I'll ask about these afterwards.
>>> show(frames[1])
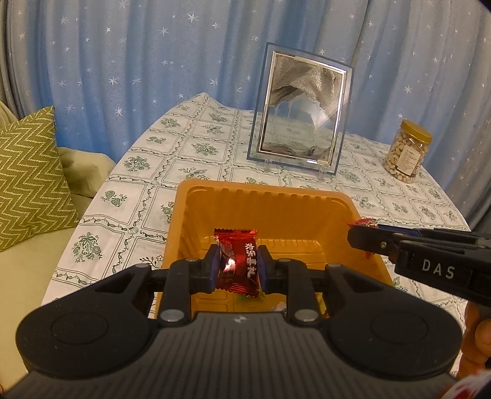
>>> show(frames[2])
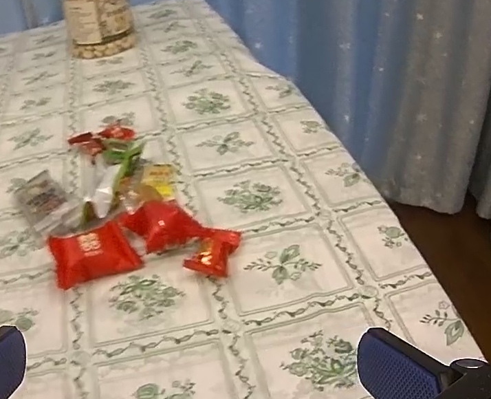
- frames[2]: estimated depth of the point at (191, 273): 0.376 m
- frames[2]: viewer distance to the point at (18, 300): 0.356 m
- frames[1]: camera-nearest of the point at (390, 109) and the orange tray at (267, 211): The orange tray at (267, 211)
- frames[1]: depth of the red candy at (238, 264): 0.145 m
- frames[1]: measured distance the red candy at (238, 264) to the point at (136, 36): 0.724 m
